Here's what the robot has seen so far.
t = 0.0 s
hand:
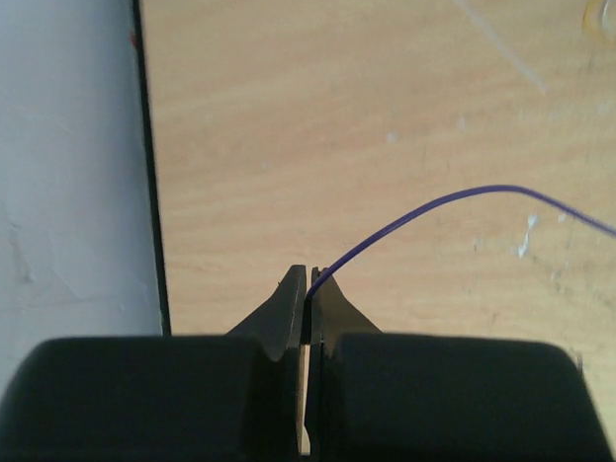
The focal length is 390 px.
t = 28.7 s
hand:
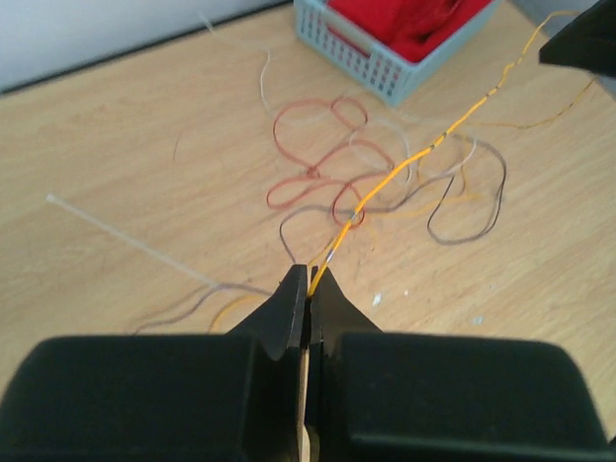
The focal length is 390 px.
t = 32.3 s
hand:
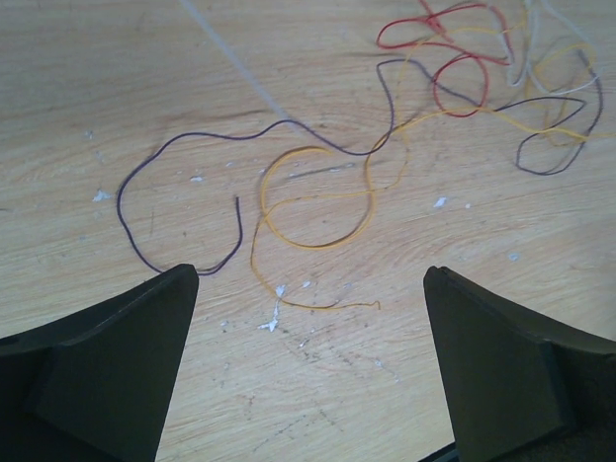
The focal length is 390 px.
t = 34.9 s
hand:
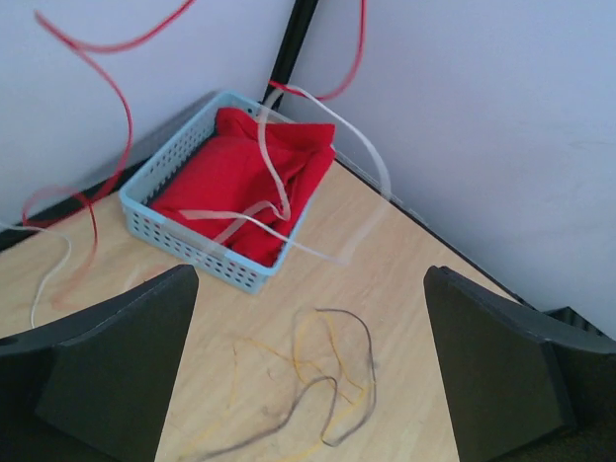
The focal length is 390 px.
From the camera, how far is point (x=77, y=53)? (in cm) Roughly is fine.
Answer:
40
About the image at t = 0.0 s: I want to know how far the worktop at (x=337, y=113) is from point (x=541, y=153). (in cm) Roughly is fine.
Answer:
20
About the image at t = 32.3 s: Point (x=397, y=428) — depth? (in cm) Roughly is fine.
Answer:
37
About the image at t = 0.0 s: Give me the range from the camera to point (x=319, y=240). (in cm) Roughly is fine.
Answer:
41
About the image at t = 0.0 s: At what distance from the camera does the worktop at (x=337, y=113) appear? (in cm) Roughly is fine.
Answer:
41
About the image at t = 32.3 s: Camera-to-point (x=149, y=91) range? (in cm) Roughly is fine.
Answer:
28
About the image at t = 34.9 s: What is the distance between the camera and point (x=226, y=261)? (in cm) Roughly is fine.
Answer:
48
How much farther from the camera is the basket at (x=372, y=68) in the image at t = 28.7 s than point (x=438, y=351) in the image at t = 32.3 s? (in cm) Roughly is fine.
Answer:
39
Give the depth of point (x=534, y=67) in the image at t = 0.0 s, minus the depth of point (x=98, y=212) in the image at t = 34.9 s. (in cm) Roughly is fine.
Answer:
-17
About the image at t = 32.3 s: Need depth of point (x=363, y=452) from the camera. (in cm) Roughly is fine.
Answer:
36
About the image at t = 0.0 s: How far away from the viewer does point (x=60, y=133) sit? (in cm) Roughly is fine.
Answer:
42
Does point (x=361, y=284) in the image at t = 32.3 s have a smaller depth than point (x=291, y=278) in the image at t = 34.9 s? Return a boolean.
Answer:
true
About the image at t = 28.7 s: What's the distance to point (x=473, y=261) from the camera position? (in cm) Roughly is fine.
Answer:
46
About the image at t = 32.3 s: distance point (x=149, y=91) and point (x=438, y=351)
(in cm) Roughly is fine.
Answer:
26
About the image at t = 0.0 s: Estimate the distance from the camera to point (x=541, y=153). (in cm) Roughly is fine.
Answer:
35
